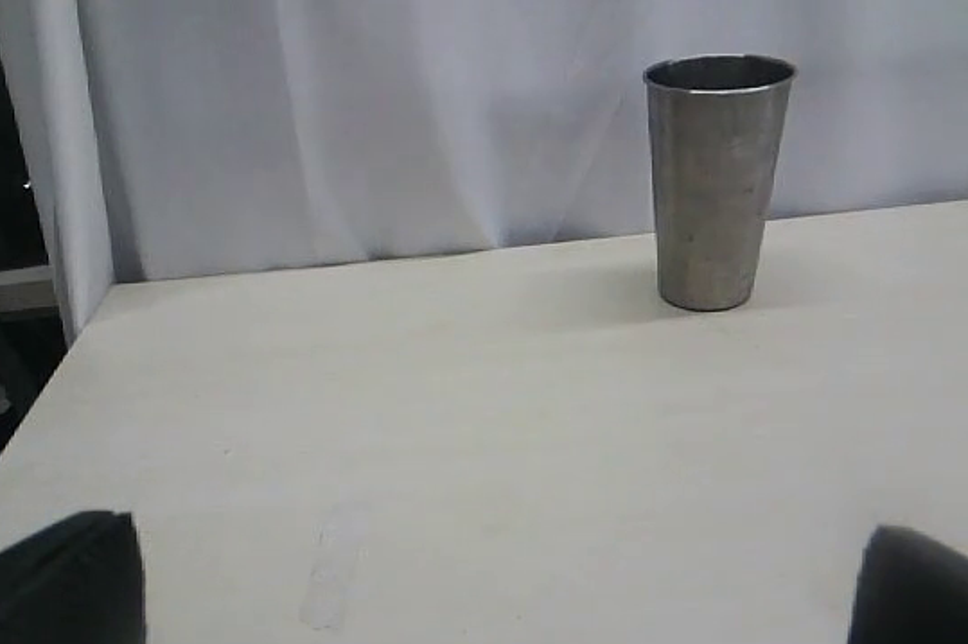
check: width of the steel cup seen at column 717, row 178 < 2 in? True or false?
False.
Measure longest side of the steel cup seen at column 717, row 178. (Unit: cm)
close to 15.9 cm
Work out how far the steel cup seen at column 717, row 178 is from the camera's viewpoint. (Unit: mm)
Roughly 512 mm from the viewpoint.
